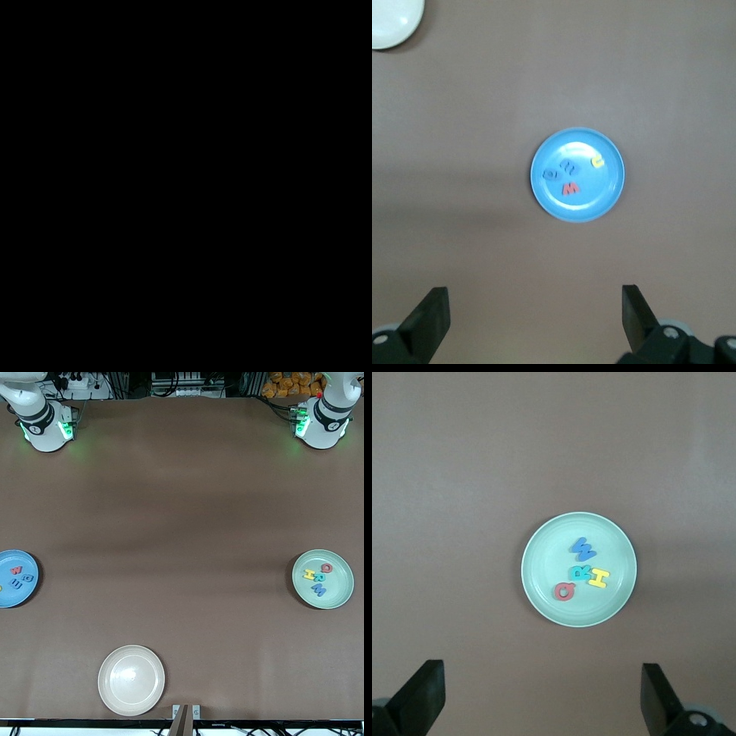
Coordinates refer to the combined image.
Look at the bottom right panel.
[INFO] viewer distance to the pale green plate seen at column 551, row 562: 58.9 cm
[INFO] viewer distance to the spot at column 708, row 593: 61.7 cm
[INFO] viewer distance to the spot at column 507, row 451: 57.3 cm
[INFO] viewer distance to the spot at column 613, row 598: 59.2 cm
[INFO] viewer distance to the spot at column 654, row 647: 62.0 cm
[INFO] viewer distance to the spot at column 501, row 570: 59.1 cm
